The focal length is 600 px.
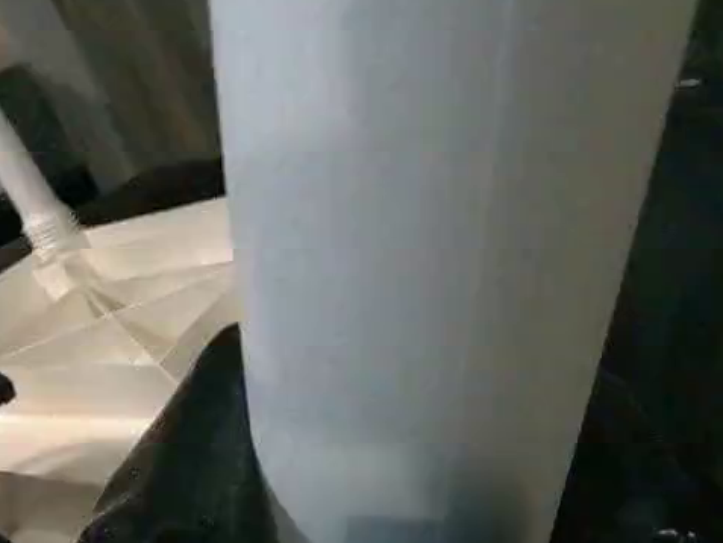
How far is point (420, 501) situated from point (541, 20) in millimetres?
46

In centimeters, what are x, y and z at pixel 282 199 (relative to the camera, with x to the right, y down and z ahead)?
(-0.7, -0.6, 5.1)

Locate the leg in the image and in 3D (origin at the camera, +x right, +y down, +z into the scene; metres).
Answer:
(438, 235), at (0.006, -0.003, 0.049)

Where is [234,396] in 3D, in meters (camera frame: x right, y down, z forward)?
(-0.016, 0.015, 0.072)

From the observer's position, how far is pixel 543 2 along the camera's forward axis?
1.63 inches

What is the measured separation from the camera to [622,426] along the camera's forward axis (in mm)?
70

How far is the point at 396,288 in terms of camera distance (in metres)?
0.051

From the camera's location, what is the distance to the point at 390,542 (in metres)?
0.064

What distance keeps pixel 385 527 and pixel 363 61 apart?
47 mm

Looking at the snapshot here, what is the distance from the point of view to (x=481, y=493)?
0.061 metres

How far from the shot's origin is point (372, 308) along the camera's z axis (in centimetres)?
5.2

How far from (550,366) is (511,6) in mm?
32

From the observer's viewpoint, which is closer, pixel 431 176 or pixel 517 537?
pixel 431 176

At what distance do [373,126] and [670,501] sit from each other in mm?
48

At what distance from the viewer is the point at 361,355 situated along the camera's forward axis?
0.054 m

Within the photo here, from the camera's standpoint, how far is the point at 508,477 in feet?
0.200
